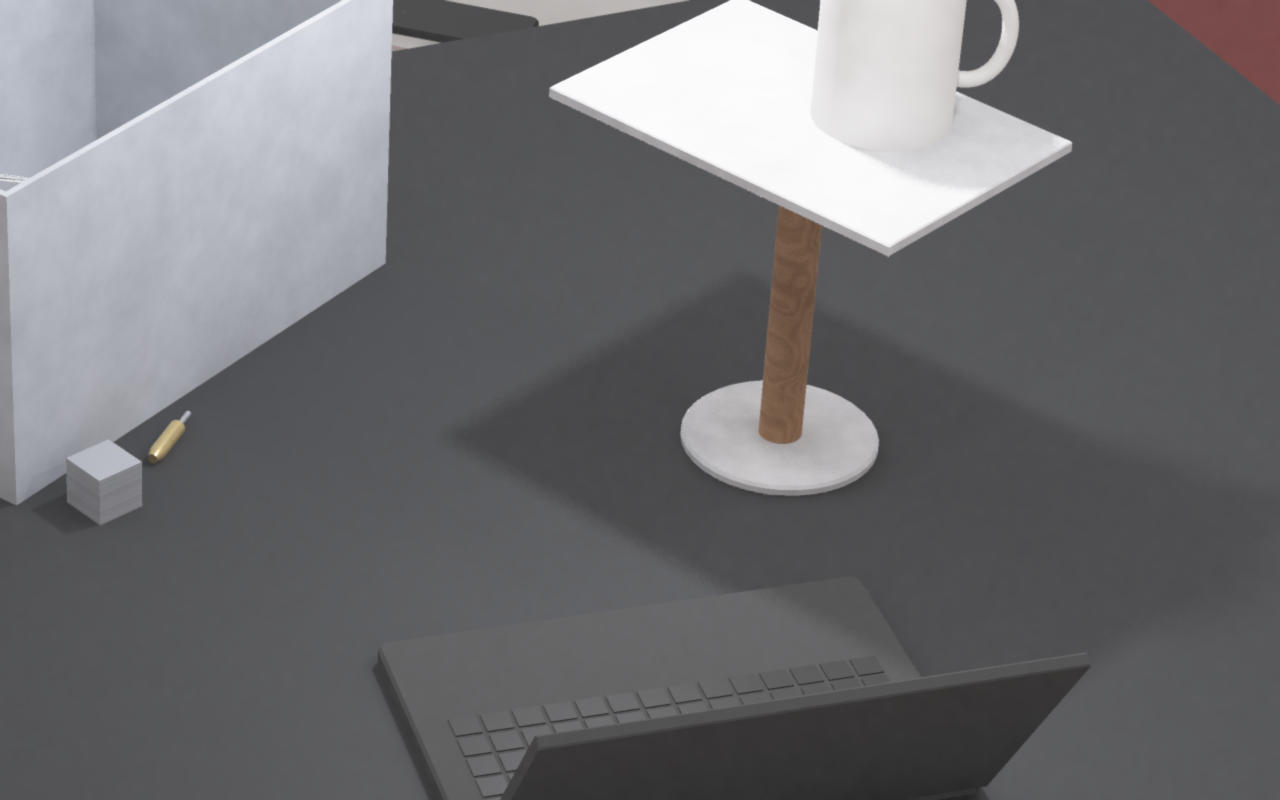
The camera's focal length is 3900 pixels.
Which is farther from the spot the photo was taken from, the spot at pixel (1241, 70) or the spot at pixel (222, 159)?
The farther one is the spot at pixel (1241, 70).
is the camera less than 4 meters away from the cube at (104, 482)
yep
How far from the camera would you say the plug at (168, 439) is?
The camera is 2.47 meters from the plug at (168, 439).
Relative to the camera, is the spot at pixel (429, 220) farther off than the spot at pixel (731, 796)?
yep
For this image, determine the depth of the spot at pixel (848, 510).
The depth is 2.47 meters.
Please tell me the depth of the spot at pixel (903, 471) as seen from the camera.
Somewhere near 2.51 meters.
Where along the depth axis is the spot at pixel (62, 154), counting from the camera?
2.77 meters, roughly.
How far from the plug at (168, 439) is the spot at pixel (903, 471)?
About 0.47 meters, straight-line.
